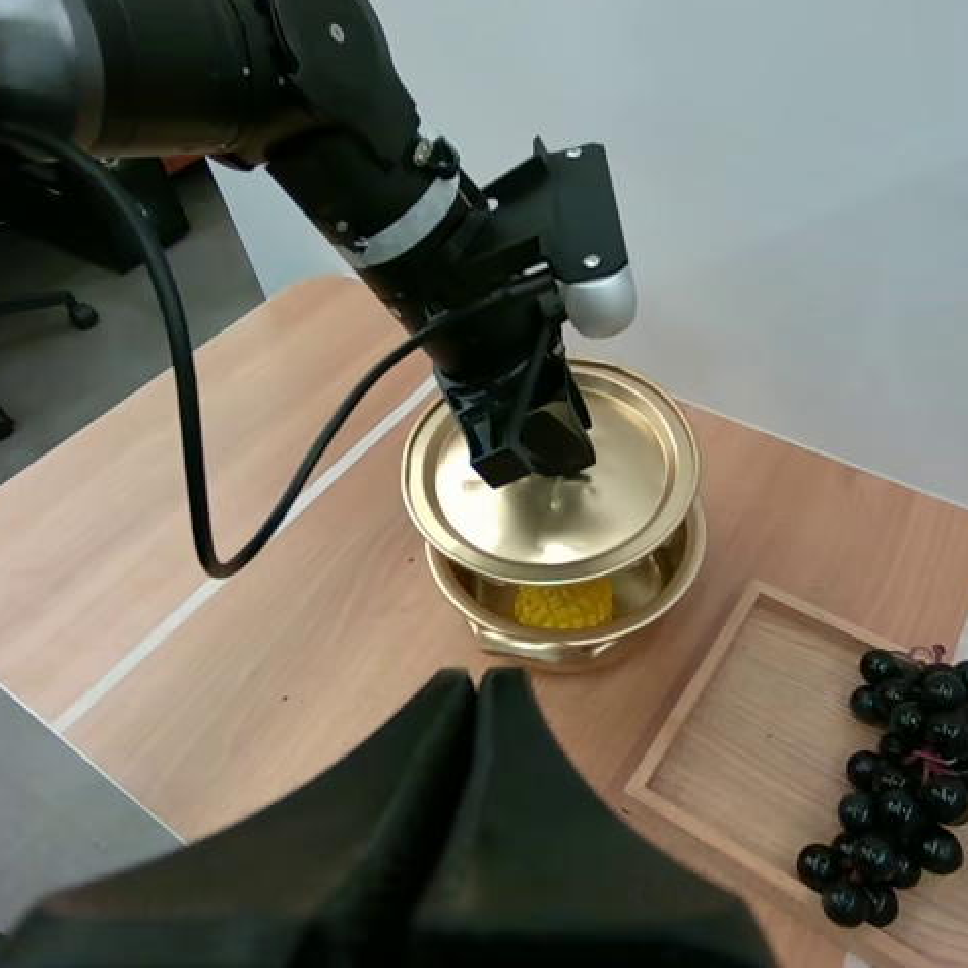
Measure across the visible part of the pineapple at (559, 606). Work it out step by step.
Physical span ≈ 5.7 cm
Edges: (512, 611), (612, 602)
Span in pixels = √((612 − 512)² + (611 − 602)²) = 100 px
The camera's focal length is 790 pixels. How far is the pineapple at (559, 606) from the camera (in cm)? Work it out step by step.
Distance = focal length × physical span ÷ span in pixels = 790 × 5.7 ÷ 100 = 45.0 cm
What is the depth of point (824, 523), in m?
0.551
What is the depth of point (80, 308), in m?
1.959
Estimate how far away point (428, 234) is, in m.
0.313
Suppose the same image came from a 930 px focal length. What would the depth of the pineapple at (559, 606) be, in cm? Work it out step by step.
Distance = focal length × physical span ÷ span in pixels = 930 × 5.7 ÷ 100 = 53.0 cm
